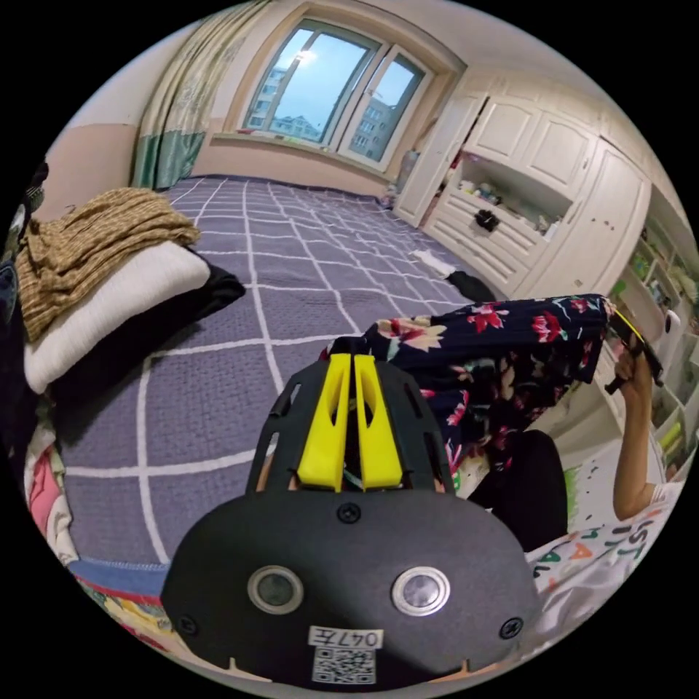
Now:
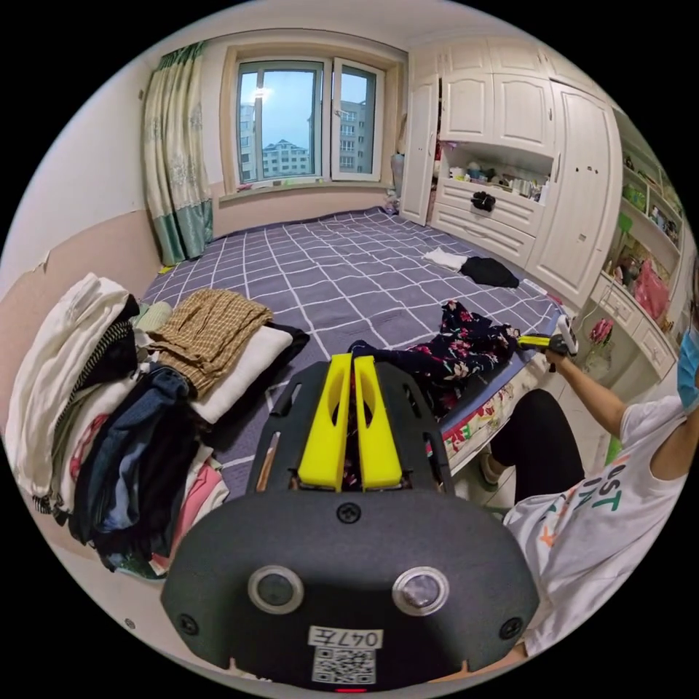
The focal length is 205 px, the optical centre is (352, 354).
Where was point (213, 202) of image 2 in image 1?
[206, 137]
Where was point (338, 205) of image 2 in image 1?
[333, 181]
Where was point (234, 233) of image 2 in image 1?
[214, 175]
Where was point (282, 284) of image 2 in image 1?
[239, 227]
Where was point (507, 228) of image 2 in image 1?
[503, 253]
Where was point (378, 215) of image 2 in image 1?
[371, 204]
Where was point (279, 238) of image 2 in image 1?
[259, 191]
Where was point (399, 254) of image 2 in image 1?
[386, 242]
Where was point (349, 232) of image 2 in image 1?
[337, 208]
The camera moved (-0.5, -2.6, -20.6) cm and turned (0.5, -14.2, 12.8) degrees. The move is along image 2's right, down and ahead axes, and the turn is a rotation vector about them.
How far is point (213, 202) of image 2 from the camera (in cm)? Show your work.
In image 1: (206, 137)
Lens distortion: too large to triangulate
Estimated depth: about 115.1 cm
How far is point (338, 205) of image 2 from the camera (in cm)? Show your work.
In image 1: (333, 181)
Lens distortion: too large to triangulate
Estimated depth: about 163.1 cm
